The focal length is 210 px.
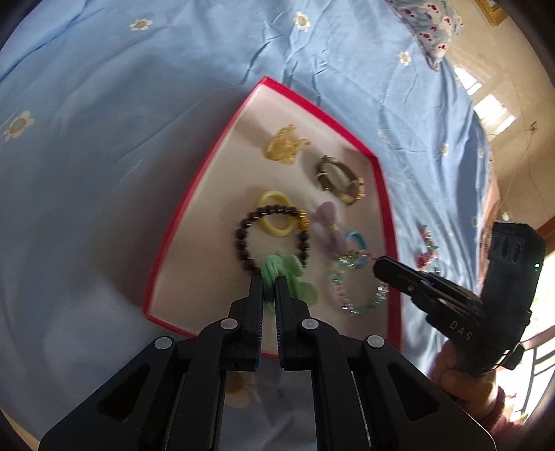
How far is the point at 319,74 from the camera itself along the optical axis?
37.0 centimetres

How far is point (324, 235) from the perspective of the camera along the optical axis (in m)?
0.194

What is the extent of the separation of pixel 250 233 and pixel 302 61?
0.415m

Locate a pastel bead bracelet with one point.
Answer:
(357,288)

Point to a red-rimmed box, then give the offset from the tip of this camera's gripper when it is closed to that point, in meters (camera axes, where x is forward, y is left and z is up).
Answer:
(208, 180), offset (0.026, 0.045, 0.071)

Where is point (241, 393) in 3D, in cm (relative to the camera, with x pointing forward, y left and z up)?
(9.8, 1.5, -9.9)

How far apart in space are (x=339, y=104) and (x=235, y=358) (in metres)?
0.454

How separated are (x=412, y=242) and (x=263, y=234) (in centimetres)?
27.4

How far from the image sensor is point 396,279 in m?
0.148

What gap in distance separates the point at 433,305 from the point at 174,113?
260 millimetres

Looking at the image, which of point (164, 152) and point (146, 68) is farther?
point (146, 68)

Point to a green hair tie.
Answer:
(281, 269)

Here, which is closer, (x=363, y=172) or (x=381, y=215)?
(x=381, y=215)

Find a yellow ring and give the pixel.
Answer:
(274, 213)

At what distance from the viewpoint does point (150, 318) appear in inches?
3.25

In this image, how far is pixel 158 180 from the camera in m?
0.128

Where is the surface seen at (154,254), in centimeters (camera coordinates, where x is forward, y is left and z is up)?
(11.2, 6.6, -1.5)

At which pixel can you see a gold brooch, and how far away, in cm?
(284, 145), 19.0 cm

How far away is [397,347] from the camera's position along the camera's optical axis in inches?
5.98

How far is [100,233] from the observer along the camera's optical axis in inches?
3.82

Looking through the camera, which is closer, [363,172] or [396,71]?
[363,172]

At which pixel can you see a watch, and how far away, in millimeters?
(342,180), 249 millimeters

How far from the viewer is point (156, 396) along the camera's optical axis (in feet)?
0.135
